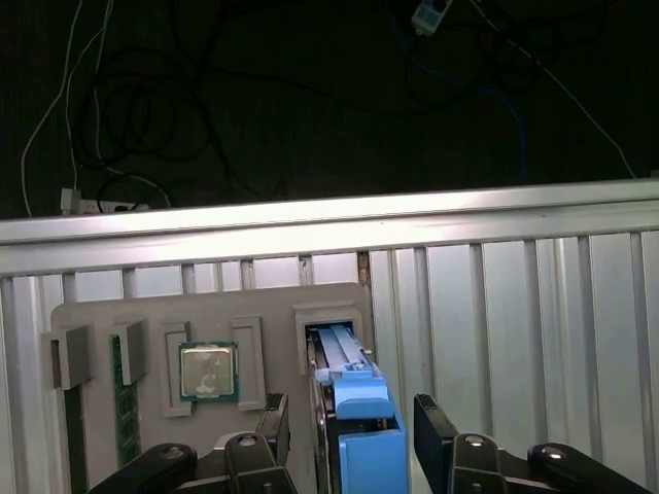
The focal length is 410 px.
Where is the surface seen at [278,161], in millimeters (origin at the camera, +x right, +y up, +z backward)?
(-139, 248, -1108)

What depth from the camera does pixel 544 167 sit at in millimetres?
1147

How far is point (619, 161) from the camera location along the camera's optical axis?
1.160 m

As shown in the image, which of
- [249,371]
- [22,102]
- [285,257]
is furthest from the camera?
[22,102]

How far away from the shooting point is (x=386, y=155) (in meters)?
1.123

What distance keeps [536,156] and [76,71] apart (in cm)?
129.4

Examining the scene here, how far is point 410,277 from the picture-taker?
283 mm

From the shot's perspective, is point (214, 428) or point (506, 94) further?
point (506, 94)

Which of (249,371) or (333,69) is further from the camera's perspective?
(333,69)

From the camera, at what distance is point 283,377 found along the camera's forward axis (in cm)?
26.8

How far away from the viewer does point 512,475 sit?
0.097 meters

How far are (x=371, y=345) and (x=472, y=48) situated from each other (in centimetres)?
112.6

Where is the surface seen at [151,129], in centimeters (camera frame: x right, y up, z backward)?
(-48.2, 33.4, -109.7)

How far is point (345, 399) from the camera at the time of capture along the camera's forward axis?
0.409ft

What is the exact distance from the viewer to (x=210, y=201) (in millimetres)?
1102

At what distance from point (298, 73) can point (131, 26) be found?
46.8cm

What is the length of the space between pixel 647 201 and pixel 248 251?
0.288 metres

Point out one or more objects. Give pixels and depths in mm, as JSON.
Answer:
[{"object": "processor chip", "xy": [208, 372], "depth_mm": 255}, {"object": "disk", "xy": [361, 397], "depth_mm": 125}, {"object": "grey holder plate", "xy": [273, 309], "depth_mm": 269}]
